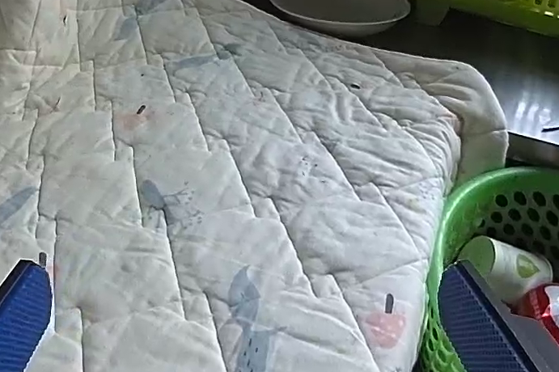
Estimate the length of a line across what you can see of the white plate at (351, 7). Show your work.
Actual size ~ 18.2 cm
Opposite edges: (269, 0), (408, 12)
Size in pixels = sqrt((408 - 269)**2 + (12 - 0)**2) = 140 px
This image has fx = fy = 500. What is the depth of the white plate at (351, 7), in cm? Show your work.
Distance from the camera = focal length * actual size / size in pixels = 500 * 18.2 / 140 = 65.0 cm
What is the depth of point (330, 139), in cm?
41.1
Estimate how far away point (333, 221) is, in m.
0.33
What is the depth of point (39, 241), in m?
0.31
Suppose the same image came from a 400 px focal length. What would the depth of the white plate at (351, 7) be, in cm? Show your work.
Distance from the camera = focal length * actual size / size in pixels = 400 * 18.2 / 140 = 52.0 cm
